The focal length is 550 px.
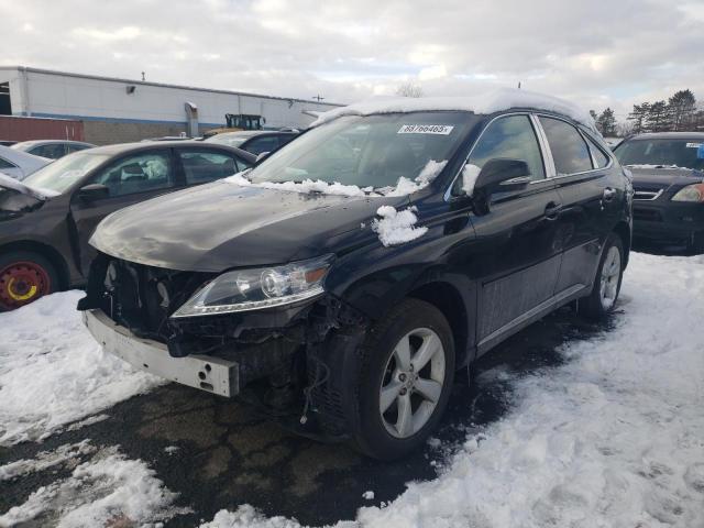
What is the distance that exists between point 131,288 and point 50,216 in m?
3.03

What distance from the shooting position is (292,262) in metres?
2.36

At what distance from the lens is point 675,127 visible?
21141mm

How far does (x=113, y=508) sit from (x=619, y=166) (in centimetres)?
495

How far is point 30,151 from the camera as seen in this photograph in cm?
1239

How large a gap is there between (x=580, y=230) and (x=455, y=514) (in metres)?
2.63

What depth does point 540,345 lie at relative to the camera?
4.39 metres

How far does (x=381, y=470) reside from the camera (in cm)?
276

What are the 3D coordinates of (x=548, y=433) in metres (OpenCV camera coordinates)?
(1.08, 0.93, 3.00)

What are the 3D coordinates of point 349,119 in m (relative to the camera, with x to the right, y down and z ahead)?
(-0.02, -1.08, 4.09)

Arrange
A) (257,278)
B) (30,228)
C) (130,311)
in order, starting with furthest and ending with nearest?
(30,228), (130,311), (257,278)

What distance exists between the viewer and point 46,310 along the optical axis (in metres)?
4.81

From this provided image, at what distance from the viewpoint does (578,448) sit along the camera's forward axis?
2883 mm

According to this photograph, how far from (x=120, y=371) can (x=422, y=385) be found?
2123 millimetres

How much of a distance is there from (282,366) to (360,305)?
1.47 feet

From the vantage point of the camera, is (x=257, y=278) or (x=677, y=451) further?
(x=677, y=451)

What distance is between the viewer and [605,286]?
16.3 feet

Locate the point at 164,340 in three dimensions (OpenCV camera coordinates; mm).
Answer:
(-881, 359, 2564)

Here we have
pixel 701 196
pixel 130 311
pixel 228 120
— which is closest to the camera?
pixel 130 311

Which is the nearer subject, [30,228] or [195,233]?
[195,233]

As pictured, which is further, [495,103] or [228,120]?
[228,120]

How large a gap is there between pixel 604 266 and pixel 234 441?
355 centimetres

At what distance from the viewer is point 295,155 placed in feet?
13.1
